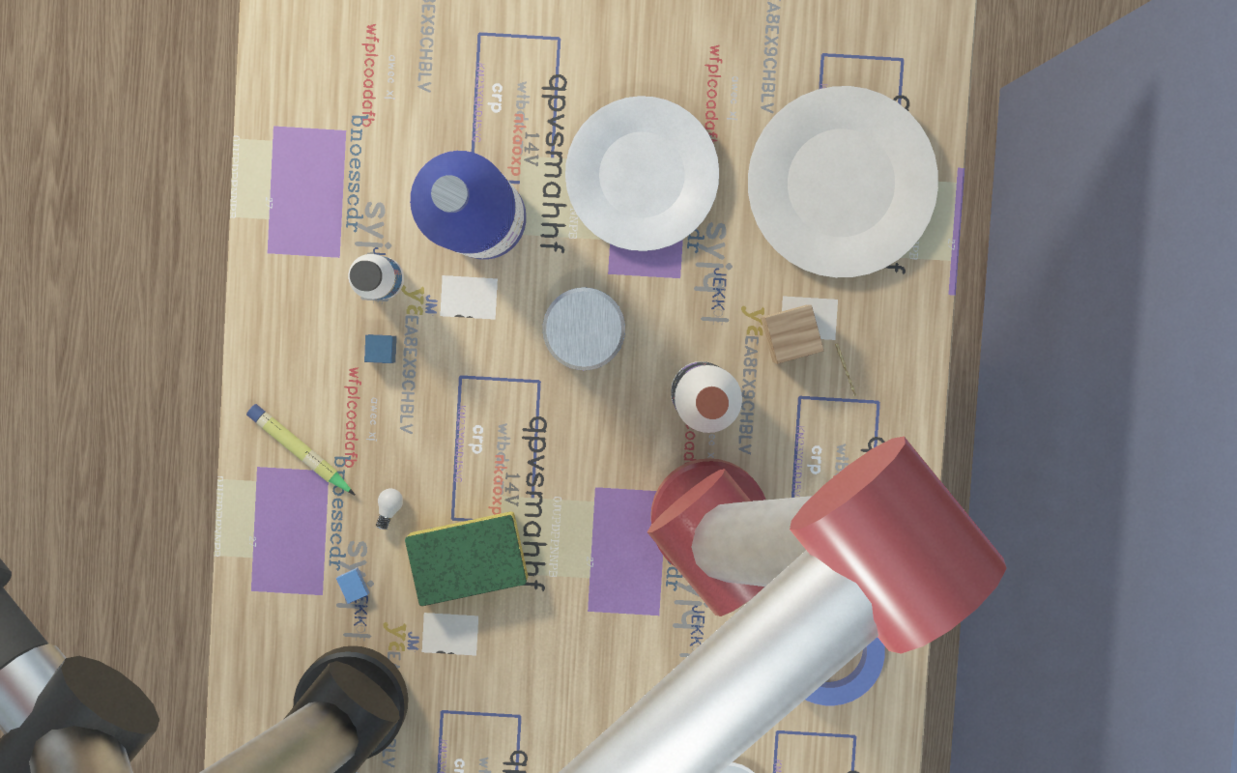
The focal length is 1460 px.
Prompt: Camera-to-point at (1081, 429) range? [feet]
Response: 6.2

Prompt: Camera-to-plate at (843, 182) range? [feet]
Response: 5.0

Prompt: Camera-to-sponge at (466, 558) range? [feet]
Response: 4.9

Prompt: Camera-to-bottle at (376, 276) range? [feet]
Response: 4.6

Prompt: Camera-to-point at (341, 581) range? [feet]
Response: 5.0

Prompt: Camera-to-point at (443, 569) range? [feet]
Response: 4.9

